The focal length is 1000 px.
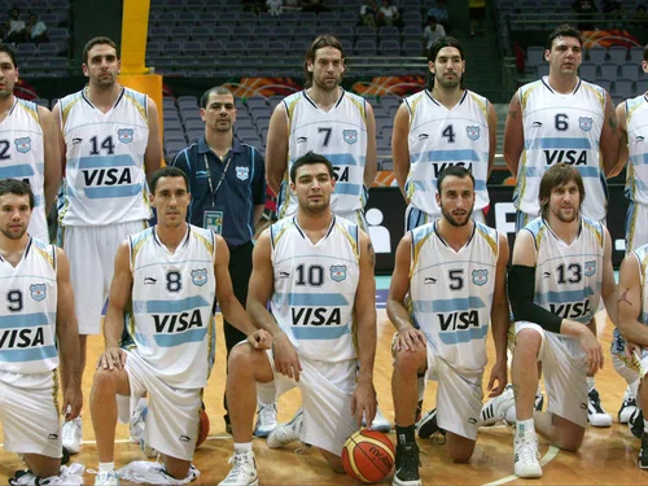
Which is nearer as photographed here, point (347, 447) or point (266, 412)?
point (347, 447)

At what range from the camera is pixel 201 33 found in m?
18.3

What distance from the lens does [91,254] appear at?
5.82 m

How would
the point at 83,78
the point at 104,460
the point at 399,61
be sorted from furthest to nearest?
the point at 399,61
the point at 83,78
the point at 104,460

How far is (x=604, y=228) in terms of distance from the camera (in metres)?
5.60

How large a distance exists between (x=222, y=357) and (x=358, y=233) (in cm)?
287

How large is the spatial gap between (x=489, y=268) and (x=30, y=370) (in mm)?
2406

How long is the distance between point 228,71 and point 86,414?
11575 mm

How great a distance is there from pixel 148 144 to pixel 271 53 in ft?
40.1

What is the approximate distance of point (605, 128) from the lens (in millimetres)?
6179

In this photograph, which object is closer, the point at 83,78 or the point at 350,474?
the point at 350,474

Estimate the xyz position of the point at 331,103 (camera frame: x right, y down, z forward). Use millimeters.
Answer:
(42, -834, 5949)

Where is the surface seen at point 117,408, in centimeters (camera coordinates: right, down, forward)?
(-100, 80, 481)

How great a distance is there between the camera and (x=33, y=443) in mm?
4844

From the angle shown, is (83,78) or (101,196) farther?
(83,78)

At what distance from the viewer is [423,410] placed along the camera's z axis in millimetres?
6280

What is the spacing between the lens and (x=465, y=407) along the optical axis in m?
5.26

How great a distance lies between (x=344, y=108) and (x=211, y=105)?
31.0 inches

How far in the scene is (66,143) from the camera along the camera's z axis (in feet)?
19.1

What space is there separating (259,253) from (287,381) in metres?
0.68

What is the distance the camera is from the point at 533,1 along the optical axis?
63.8 ft

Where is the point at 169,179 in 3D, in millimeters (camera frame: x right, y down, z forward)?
(-775, -318, 4994)

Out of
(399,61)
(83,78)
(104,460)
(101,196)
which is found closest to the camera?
(104,460)
